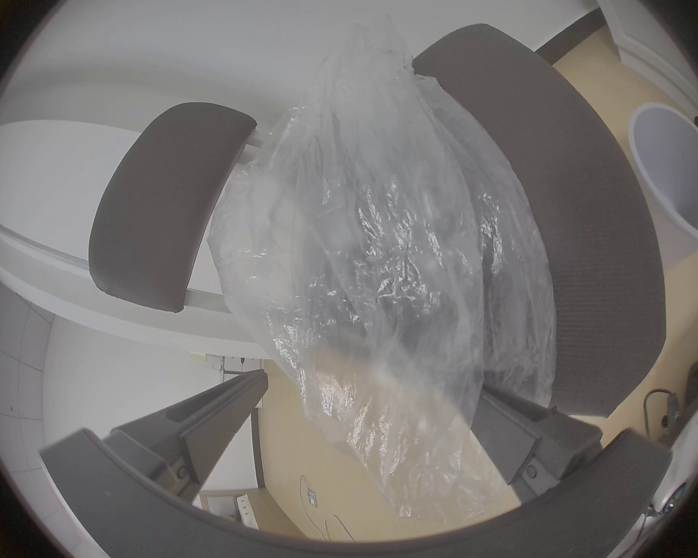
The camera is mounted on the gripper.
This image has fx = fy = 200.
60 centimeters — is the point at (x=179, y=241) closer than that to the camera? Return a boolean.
true
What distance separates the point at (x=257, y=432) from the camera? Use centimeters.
180.7 centimeters or so.
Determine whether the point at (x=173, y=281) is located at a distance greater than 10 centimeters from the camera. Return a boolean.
true
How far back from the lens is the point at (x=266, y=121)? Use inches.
The depth is 18.1 inches.
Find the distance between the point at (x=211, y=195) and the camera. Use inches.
About 10.4 inches.
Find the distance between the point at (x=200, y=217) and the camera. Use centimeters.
Depth: 25.2 centimeters.
